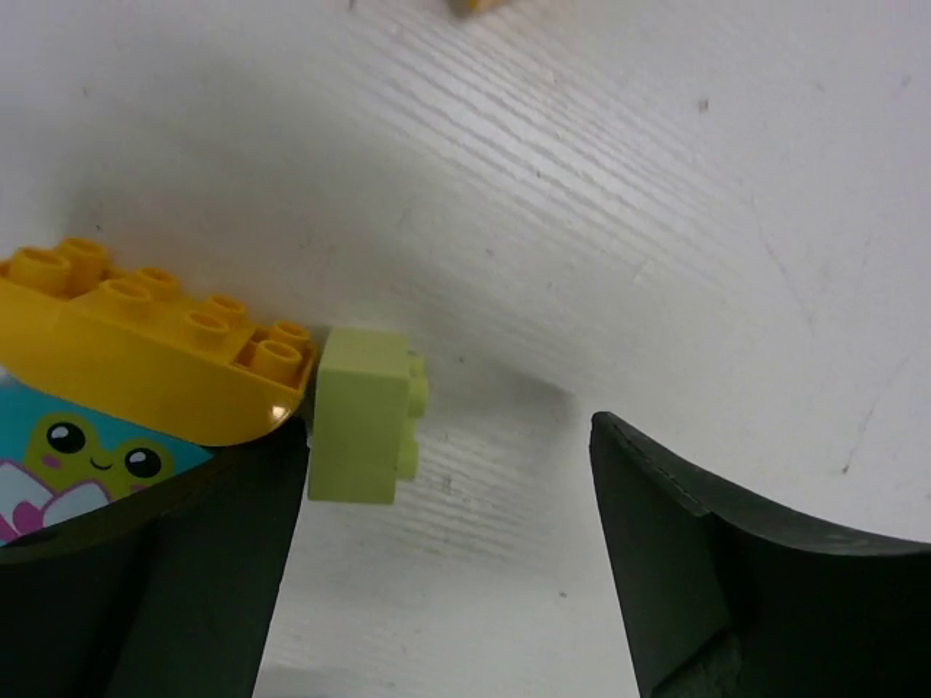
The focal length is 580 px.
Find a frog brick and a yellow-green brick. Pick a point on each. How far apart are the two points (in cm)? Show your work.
Frog brick: pixel (73, 466), depth ≈ 11.5 cm
Yellow-green brick: pixel (361, 415), depth ≈ 12.3 cm
Gap in the image plane ≈ 5.8 cm
Depth gap = 12.3 - 11.5 = 0.8 cm
Total distance = √(gap in the image plane² + depth gap²) = √(5.8² + 0.8²) = 5.9 cm
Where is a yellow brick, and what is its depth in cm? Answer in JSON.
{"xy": [146, 342], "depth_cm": 10.8}
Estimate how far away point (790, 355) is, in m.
0.17
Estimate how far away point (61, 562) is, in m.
0.06
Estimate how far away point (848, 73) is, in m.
0.14
